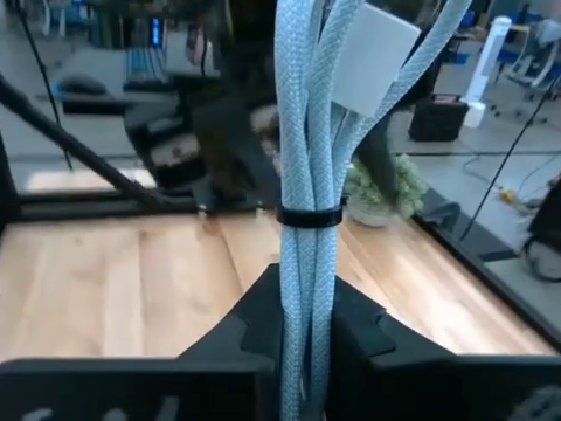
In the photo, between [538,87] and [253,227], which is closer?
[253,227]

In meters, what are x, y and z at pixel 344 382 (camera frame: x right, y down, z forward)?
(0.012, 0.033, 0.073)

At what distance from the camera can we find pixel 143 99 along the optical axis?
100.7cm

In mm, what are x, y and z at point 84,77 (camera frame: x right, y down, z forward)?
(-543, -368, 1023)

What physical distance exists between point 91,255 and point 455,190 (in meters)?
2.889

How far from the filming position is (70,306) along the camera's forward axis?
467 millimetres

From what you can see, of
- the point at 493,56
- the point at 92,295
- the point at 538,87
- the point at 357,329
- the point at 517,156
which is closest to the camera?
the point at 357,329

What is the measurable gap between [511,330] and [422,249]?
0.190 m

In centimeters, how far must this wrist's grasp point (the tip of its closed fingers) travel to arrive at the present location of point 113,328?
41.8

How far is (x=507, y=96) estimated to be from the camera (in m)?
4.966

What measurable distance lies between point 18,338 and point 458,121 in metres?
4.055

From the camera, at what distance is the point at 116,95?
100.5 centimetres

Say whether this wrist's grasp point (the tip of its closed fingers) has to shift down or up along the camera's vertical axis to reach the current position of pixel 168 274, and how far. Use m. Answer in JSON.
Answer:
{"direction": "down", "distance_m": 0.074}

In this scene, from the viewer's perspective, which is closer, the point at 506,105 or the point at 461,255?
the point at 461,255

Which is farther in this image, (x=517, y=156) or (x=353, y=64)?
(x=517, y=156)

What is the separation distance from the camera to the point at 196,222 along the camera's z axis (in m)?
0.666

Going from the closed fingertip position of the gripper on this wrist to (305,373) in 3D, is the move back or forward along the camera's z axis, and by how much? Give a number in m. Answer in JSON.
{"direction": "back", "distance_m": 0.029}

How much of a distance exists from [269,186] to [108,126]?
1008mm

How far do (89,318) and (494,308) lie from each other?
0.576 metres

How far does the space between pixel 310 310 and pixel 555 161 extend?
4466mm

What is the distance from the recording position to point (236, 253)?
607 mm

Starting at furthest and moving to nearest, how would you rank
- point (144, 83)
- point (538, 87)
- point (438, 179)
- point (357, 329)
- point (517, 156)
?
1. point (538, 87)
2. point (517, 156)
3. point (438, 179)
4. point (144, 83)
5. point (357, 329)

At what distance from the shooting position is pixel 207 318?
1.594 feet

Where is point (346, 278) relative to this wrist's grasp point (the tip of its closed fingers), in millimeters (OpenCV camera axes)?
(96, 87, 482)

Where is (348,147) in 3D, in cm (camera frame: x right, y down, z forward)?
(1.5, -1.4, 8.5)

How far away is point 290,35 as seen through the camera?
7.2cm

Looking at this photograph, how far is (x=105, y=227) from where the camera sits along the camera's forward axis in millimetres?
615
